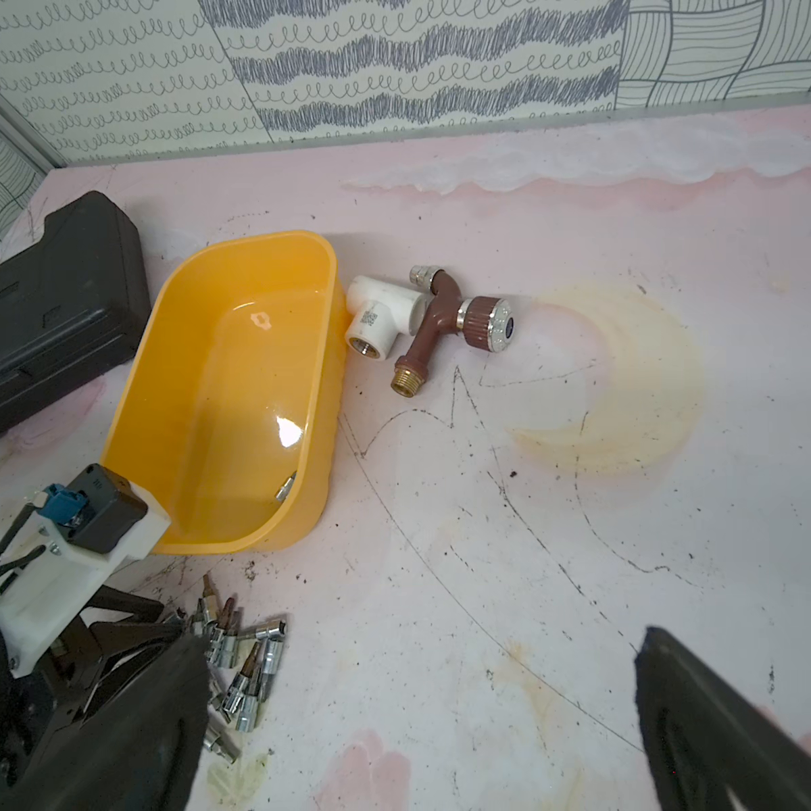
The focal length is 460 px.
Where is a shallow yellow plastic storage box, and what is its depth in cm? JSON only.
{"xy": [227, 412], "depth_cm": 39.7}
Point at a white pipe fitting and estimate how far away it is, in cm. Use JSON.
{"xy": [389, 308], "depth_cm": 36.5}
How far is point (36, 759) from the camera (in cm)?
22.0
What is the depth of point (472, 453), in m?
0.332
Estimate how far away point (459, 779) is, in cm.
25.2
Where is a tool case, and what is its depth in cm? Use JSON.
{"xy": [19, 330], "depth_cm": 41.4}
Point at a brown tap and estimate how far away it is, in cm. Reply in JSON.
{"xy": [479, 316], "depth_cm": 33.7}
